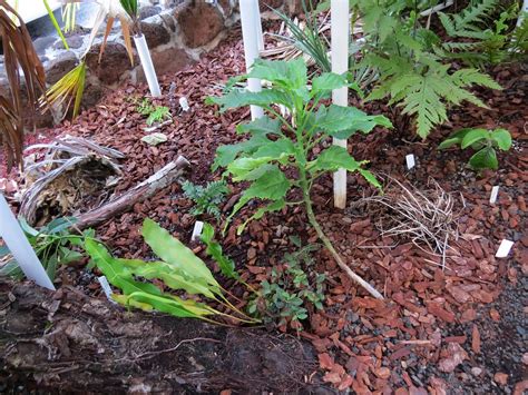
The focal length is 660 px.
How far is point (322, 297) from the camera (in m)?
1.66
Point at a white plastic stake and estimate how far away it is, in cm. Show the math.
Pixel: (147, 65)
Edges: (138, 36), (157, 97)
Apparent size = sqrt((157 - 138)^2 + (97 - 36)^2) = 64 px
Real size: about 23.5 cm
Depth = focal length * real size / apparent size = 660 * 23.5 / 64 = 242.3 cm
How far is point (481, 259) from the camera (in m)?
1.74
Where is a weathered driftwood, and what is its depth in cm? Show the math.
Pixel: (134, 194)
Edges: (78, 227), (188, 163)
Apparent size = sqrt((188 - 78)^2 + (227 - 163)^2) = 127 px
Real size: about 39.6 cm
Depth = focal length * real size / apparent size = 660 * 39.6 / 127 = 205.8 cm
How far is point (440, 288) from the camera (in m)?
1.70
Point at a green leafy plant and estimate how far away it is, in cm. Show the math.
Pixel: (292, 141)
Edges: (279, 61), (374, 295)
Apparent size = sqrt((374 - 279)^2 + (295 - 61)^2) = 253 px
Real size: about 61.4 cm
Depth = focal length * real size / apparent size = 660 * 61.4 / 253 = 160.2 cm
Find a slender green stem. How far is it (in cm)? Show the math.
Pixel: (328, 240)
Edges: (300, 168), (377, 298)
Apparent size = sqrt((377 - 300)^2 + (298 - 168)^2) = 151 px
Real size: about 38.7 cm
Depth = focal length * real size / apparent size = 660 * 38.7 / 151 = 169.2 cm
